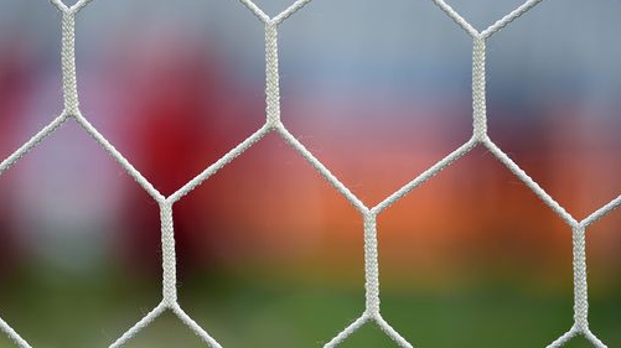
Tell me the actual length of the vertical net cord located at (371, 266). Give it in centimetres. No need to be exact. Around 7 centimetres, longest side.
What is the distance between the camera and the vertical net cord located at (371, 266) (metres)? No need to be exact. Close to 0.82 metres.
